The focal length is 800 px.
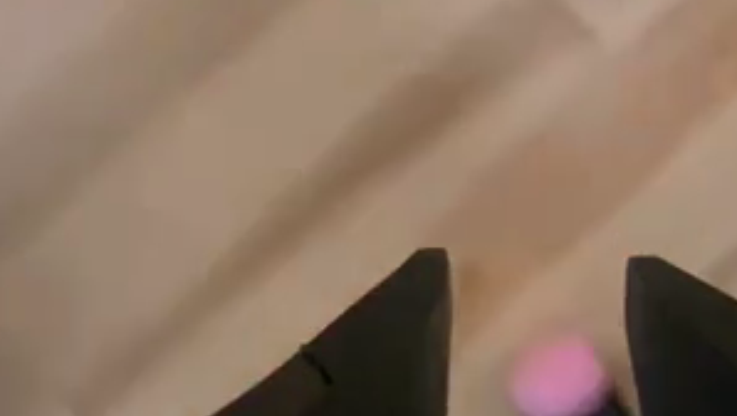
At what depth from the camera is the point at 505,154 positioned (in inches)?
11.57

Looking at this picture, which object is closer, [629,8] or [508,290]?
[629,8]

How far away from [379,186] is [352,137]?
0.021 meters

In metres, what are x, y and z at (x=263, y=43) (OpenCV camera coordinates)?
(-0.037, -0.059, 0.290)

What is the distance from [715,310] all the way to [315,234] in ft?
0.741

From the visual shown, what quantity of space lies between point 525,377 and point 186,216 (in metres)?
0.138

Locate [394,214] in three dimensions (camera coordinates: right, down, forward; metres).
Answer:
(0.011, 0.002, 0.299)

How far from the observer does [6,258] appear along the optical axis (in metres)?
0.308

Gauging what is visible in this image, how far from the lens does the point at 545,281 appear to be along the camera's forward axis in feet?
0.991

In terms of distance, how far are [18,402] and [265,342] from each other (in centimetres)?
9.3

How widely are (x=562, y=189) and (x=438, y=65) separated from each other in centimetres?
6.5

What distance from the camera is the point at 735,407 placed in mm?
71

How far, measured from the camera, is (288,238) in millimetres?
303

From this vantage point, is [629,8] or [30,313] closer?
[629,8]

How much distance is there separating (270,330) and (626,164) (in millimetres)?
147

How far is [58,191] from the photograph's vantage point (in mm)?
302

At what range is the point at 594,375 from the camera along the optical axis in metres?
0.284

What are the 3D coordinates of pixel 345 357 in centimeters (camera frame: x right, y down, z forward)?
(-0.2, 1.4, 7.7)

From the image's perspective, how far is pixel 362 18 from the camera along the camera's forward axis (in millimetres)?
287

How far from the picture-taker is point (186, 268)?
306 mm

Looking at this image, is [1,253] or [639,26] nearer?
[639,26]
